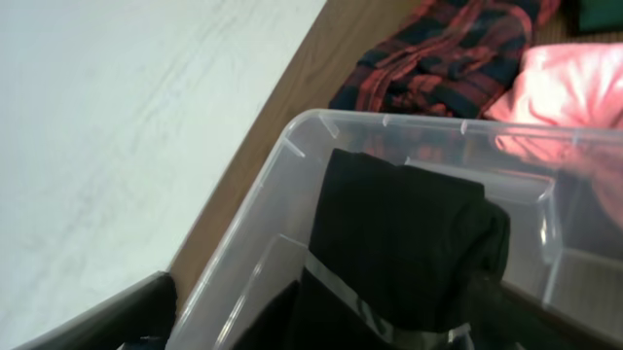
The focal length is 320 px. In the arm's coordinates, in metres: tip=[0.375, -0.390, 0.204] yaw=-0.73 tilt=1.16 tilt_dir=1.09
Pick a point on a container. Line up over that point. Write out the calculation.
Container: at (548, 169)
Where the gripper would land: (405, 339)
Gap right in the picture ~ 0.095 m
Gap up in the picture ~ 0.077 m
Picture right, in the arm's axes = (cos(yaw), sin(yaw)) = (cos(-0.73), sin(-0.73)) = (0.745, -0.667)
Picture up, in the arm's axes = (-sin(yaw), cos(yaw)) = (0.667, 0.745)
Move = gap right * picture right + gap up * picture up = 0.095 * (0.745, -0.667) + 0.077 * (0.667, 0.745) = (0.122, -0.006) m
Goal = tip + move = (0.375, -0.390) + (0.122, -0.006) = (0.497, -0.396) m
Distance to move = sqrt(0.122**2 + (-0.006)**2) = 0.122 m
Lined up to begin with (within 0.02 m)? 0.122 >= 0.02, so no
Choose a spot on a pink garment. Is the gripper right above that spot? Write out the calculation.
Pink garment: at (566, 93)
Where the gripper would land: (405, 339)
Gap right in the picture ~ 0.145 m
Gap up in the picture ~ 0.174 m
Picture right, in the arm's axes = (cos(yaw), sin(yaw)) = (cos(-0.73), sin(-0.73)) = (0.745, -0.667)
Picture up, in the arm's axes = (-sin(yaw), cos(yaw)) = (0.667, 0.745)
Move = gap right * picture right + gap up * picture up = 0.145 * (0.745, -0.667) + 0.174 * (0.667, 0.745) = (0.224, 0.033) m
Goal = tip + move = (0.375, -0.390) + (0.224, 0.033) = (0.599, -0.357) m
Distance to move = sqrt(0.224**2 + 0.033**2) = 0.226 m
Lined up (within 0.02 m)? 0.226 >= 0.02, so no
